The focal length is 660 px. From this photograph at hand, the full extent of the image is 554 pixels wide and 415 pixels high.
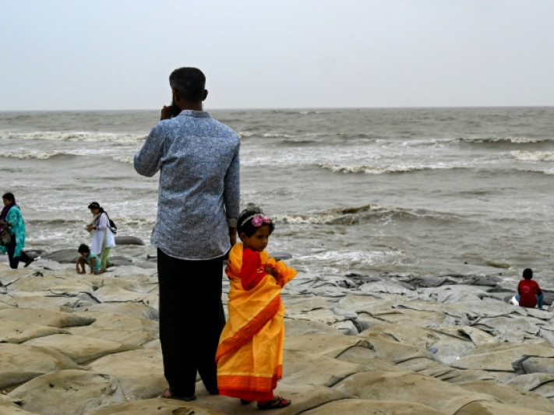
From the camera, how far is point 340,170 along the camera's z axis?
25.8 metres

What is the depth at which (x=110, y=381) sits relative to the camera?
3.26 meters

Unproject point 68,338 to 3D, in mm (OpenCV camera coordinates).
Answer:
(-1241, 779, 3996)

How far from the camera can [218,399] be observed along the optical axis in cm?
308

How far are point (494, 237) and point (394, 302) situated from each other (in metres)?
7.00

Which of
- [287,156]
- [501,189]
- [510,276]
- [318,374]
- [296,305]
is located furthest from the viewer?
[287,156]

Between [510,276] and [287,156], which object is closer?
[510,276]

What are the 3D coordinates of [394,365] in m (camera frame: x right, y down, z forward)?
(0.73, 0.98, 4.06)

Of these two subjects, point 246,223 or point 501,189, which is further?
point 501,189

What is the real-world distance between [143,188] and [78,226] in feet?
20.6

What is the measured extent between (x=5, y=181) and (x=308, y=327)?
21.0 m

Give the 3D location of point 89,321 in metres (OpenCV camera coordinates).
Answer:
(-1.36, 0.83, 4.87)

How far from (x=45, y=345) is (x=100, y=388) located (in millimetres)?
799

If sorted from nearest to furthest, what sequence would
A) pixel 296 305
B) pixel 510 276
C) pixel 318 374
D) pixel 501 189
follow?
pixel 318 374 < pixel 296 305 < pixel 510 276 < pixel 501 189

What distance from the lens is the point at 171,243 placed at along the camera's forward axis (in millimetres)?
2933

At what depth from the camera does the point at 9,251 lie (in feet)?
31.5

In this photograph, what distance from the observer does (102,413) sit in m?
2.81

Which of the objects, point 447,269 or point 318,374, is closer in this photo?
point 318,374

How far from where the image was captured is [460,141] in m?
36.7

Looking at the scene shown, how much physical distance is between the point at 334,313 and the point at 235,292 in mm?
3377

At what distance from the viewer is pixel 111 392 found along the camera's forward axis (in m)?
3.17

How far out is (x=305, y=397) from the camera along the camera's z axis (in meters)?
3.04

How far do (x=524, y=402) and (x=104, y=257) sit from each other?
7.67 metres
